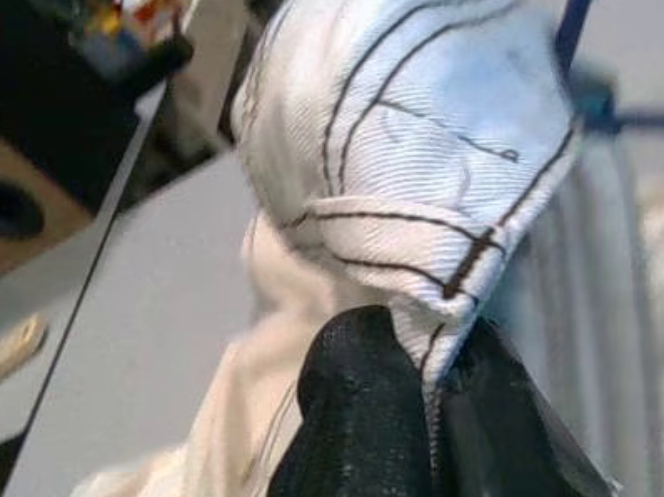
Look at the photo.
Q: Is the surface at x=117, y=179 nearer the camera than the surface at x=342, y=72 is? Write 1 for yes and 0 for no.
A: 0
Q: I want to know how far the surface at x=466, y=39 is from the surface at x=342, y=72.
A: A straight line from the surface at x=466, y=39 to the surface at x=342, y=72 would be 0.8 in long.
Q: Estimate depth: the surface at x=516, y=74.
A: In camera coordinates, the surface at x=516, y=74 has a depth of 4.2 in.
